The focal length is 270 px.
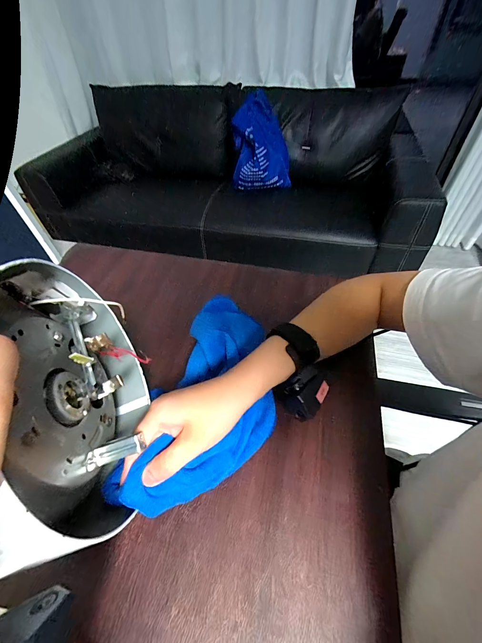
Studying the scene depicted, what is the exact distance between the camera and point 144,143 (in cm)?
154.1

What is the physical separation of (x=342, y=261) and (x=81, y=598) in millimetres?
1337

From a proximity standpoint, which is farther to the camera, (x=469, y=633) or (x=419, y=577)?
(x=419, y=577)

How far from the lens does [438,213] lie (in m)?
1.07

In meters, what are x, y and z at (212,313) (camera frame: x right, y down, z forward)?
(-0.040, -0.011, 0.376)

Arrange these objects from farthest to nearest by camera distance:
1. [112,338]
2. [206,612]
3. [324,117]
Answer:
[324,117], [112,338], [206,612]

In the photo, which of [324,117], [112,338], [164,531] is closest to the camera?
[164,531]

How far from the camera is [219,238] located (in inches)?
55.33

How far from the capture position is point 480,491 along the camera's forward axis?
18.7 cm

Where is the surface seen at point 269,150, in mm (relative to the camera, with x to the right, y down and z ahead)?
(130, -770, 1231)

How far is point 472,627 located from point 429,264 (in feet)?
7.12

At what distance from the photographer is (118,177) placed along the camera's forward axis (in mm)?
1427

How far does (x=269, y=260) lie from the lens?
1494mm

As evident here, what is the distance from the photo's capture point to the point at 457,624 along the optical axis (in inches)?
7.56

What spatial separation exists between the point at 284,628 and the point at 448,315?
0.981 feet

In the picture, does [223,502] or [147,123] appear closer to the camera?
[223,502]

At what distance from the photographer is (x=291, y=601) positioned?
0.23m

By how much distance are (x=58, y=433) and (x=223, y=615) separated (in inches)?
7.98

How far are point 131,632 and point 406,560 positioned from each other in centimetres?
25.0

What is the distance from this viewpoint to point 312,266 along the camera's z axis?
4.644ft

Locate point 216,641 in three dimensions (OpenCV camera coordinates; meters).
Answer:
(-0.019, 0.255, 0.218)

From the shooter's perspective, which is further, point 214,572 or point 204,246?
point 204,246

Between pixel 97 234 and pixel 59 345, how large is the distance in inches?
64.54
